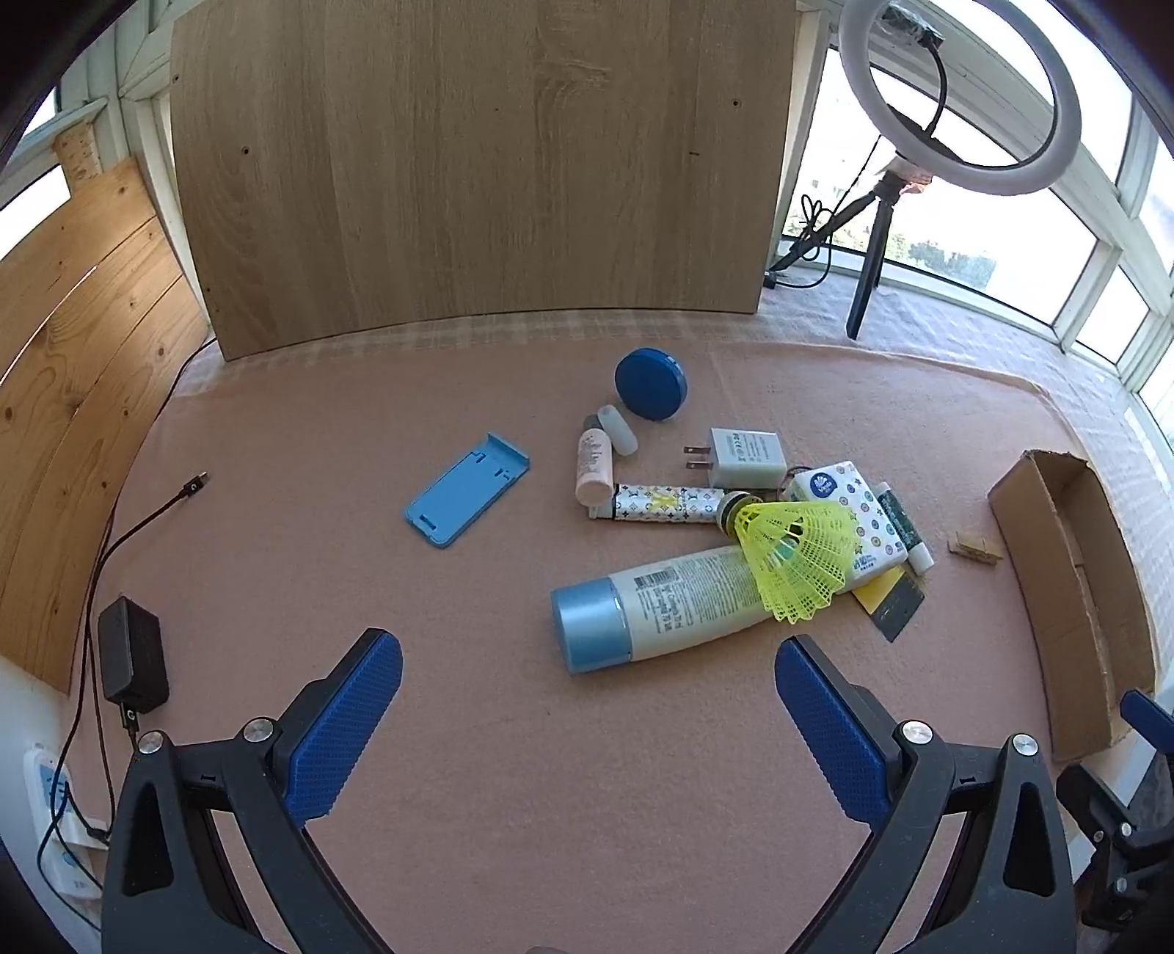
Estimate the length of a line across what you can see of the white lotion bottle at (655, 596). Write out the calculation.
Physical size ≈ 4.4 cm
Endpoints: (647, 564), (671, 652)
Size in pixels = sqrt((671 - 647)^2 + (652 - 564)^2) = 91 px
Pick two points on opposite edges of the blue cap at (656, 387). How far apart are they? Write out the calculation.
Physical size ≈ 4.8 cm
Endpoints: (623, 358), (678, 407)
Size in pixels = sqrt((678 - 623)^2 + (407 - 358)^2) = 74 px
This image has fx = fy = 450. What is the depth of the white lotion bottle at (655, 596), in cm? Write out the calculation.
Depth = focal length * physical size / size in pixels = 450 * 4.4 / 91 = 21.8 cm
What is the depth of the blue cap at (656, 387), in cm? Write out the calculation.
Depth = focal length * physical size / size in pixels = 450 * 4.8 / 74 = 29.2 cm
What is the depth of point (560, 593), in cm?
21.0
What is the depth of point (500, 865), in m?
0.16
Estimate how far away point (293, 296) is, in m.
0.32
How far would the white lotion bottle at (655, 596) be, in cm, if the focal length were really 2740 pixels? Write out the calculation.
Depth = focal length * physical size / size in pixels = 2740 * 4.4 / 91 = 132.5 cm
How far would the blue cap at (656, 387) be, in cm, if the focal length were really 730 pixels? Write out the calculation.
Depth = focal length * physical size / size in pixels = 730 * 4.8 / 74 = 47.4 cm
